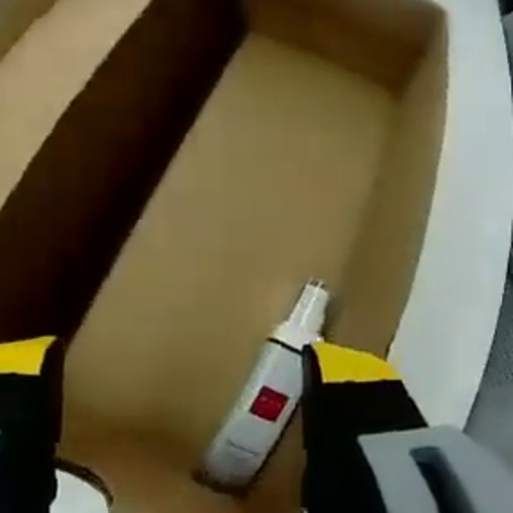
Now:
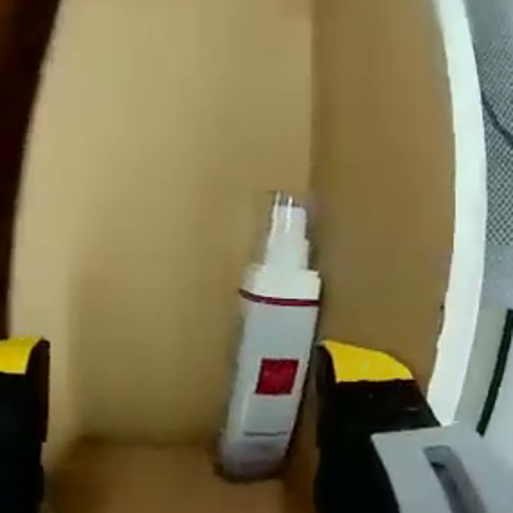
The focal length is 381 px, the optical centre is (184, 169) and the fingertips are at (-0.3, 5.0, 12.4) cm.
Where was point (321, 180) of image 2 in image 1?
[348, 277]
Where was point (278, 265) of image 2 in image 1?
[299, 324]
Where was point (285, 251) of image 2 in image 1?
[306, 316]
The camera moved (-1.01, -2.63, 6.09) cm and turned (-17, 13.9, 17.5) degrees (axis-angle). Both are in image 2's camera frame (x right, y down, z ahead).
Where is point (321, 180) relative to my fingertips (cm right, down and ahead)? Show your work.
In image 1: (348, 277)
Lens distortion: too large to triangulate
Depth by eye ~ 15.3 cm
Right of the camera ~ 5.8 cm
Down from the camera ~ 0.5 cm
From the fingertips = (right, down, depth) - fingertips = (5.8, 0.5, 15.3) - (-0.3, 5.0, 12.4) = (6.1, -4.5, 2.9) cm
Would closing now pinch that exact spot? no
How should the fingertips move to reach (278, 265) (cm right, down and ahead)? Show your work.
In image 1: (299, 324)
Lens distortion: too large to triangulate
Depth by eye ~ 13.1 cm
Right of the camera ~ 3.4 cm
Down from the camera ~ 3.4 cm
From the fingertips = (right, down, depth) - fingertips = (3.4, 3.4, 13.1) - (-0.3, 5.0, 12.4) = (3.7, -1.6, 0.7) cm
Would closing now pinch that exact spot? maybe
